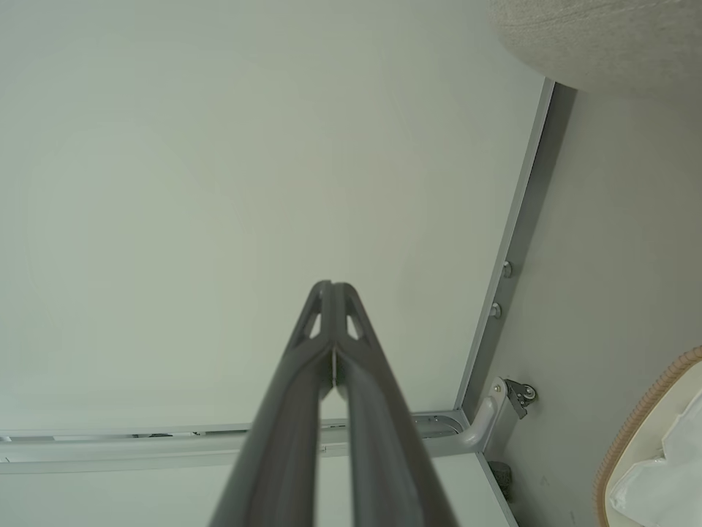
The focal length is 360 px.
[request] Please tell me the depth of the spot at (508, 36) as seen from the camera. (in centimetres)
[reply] 30.4
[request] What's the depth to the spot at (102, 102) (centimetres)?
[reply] 49.8
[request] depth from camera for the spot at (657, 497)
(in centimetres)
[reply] 39.2
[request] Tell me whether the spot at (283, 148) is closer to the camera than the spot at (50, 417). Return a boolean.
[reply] True
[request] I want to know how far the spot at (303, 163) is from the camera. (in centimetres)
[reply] 60.2
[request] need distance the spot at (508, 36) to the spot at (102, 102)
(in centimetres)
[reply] 54.2
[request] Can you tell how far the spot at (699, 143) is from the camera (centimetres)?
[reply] 44.9
